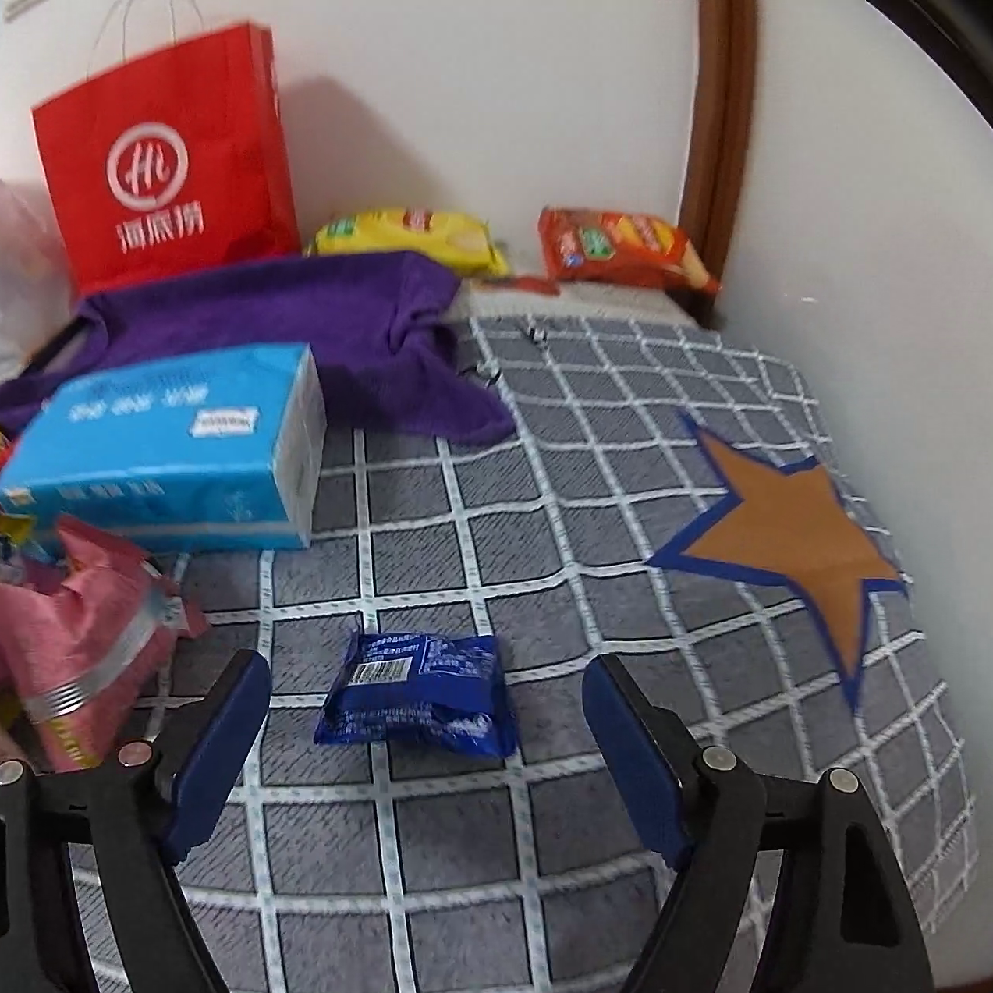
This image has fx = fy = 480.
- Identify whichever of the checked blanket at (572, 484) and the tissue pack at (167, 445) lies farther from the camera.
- I'd go with the checked blanket.
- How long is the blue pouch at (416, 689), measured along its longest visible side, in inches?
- I'd guess 2 inches.
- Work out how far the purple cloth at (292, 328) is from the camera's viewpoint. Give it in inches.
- About 13 inches from the camera.
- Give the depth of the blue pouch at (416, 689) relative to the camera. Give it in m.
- Maybe 0.14 metres.
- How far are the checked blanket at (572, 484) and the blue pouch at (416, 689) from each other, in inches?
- Close to 5 inches.
